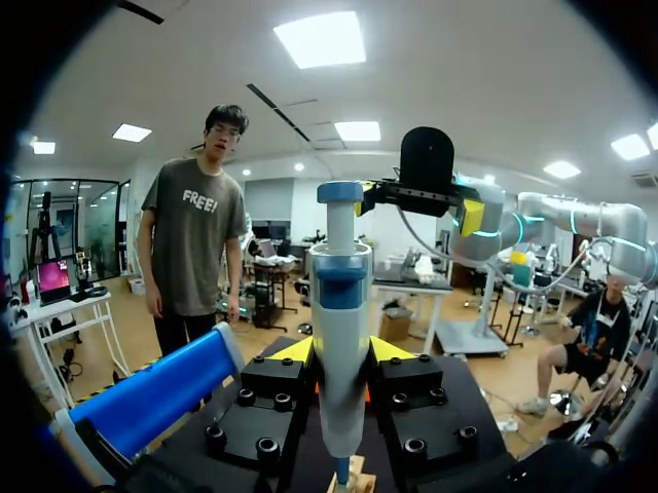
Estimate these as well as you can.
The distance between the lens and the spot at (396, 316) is 2187 millimeters.
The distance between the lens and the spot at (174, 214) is 577 millimeters.
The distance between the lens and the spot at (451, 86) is 1388 millimeters.
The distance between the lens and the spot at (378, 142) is 3165 millimeters.
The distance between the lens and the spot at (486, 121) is 1799 millimeters.
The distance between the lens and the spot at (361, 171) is 4695 millimeters.
